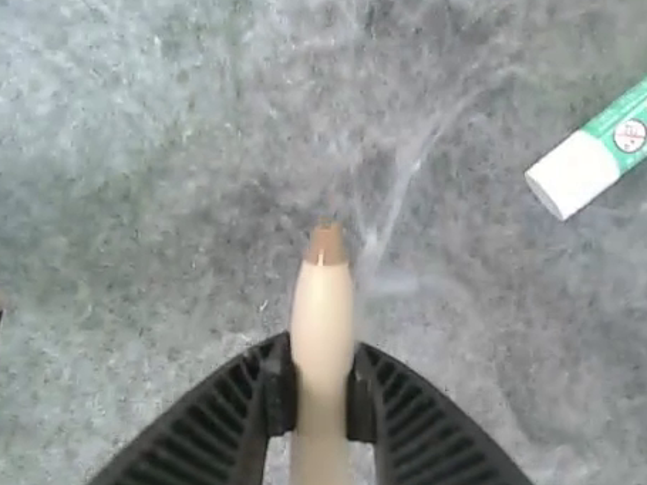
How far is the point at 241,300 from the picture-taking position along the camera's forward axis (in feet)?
0.72

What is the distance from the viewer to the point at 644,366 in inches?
8.56

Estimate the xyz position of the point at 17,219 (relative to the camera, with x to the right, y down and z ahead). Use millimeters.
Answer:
(-100, -7, 218)

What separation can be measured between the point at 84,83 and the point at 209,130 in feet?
0.14

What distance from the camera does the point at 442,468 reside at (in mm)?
94

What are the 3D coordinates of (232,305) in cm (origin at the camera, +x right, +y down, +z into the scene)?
(-3.1, 2.1, 22.0)

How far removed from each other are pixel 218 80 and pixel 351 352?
12.0 cm

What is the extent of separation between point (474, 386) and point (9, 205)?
16.7 cm

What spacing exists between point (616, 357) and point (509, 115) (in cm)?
9.2

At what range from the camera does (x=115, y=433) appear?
0.747 ft

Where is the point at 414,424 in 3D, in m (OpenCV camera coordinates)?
(0.015, 0.030, 0.106)

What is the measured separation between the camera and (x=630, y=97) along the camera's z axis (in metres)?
0.19

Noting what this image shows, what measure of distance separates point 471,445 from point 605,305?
5.46 inches

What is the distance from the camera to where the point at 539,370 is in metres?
0.22

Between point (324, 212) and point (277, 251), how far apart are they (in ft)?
0.07

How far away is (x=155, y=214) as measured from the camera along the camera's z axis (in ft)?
0.71

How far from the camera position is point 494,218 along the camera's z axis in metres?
0.21

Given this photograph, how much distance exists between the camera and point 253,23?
20.7cm
